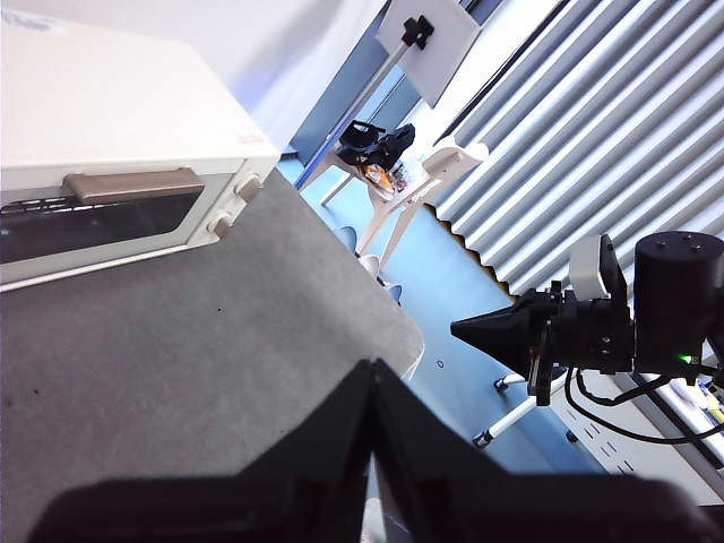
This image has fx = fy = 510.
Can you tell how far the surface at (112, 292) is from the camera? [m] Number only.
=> 0.6
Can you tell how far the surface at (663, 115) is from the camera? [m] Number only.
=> 2.6
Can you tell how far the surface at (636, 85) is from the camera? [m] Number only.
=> 2.7
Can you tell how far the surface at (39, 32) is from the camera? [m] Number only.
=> 0.5
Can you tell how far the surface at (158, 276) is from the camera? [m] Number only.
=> 0.7
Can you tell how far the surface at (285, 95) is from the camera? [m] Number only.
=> 1.5
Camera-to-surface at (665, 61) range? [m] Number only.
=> 2.6
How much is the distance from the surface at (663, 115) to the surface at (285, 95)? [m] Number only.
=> 2.1
